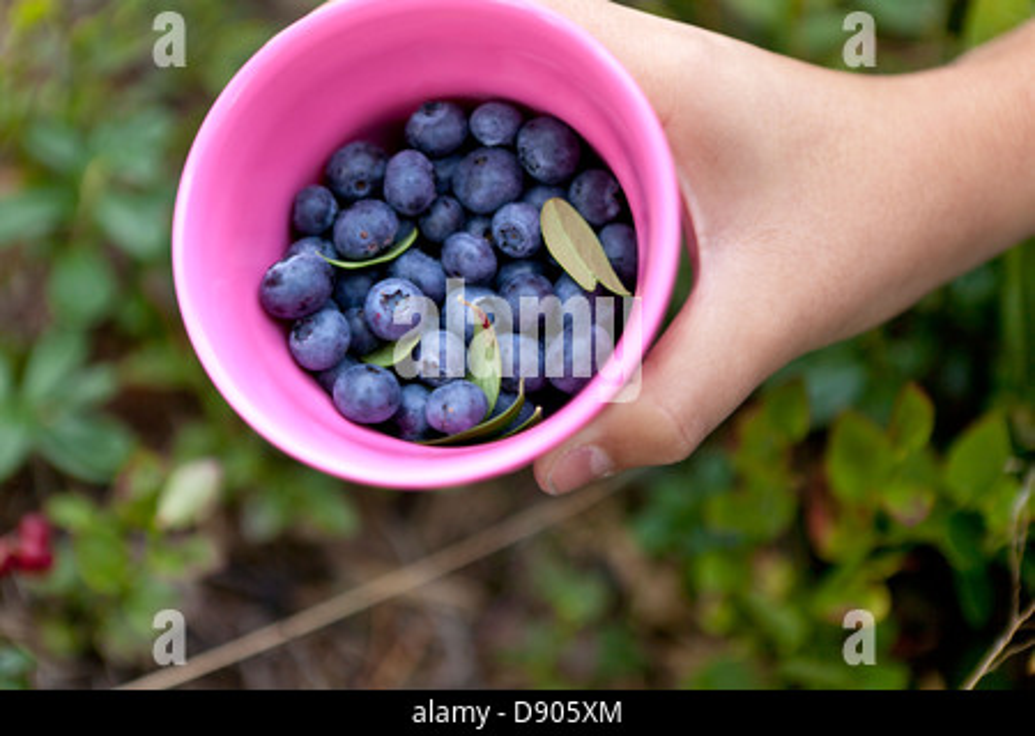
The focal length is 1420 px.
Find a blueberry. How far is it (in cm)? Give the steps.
Position in the image: (297, 286)
Edges: (263, 307), (330, 267)
Size in pixels = √((330 - 263)² + (307 - 267)²) = 78 px
Actual size ≈ 1.3 cm
Depth = focal length · actual size / size in pixels = 1420 · 1.3 / 78 = 23.7 cm
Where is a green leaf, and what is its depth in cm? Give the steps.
Position in the image: (484, 357)
Edges: (474, 304), (491, 412)
Size in pixels = √((491 - 474)² + (412 - 304)²) = 109 px
Actual size ≈ 1.9 cm
Depth = focal length · actual size / size in pixels = 1420 · 1.9 / 109 = 24.8 cm
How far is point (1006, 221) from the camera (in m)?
0.299
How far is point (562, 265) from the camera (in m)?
0.244
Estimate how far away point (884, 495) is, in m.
0.299
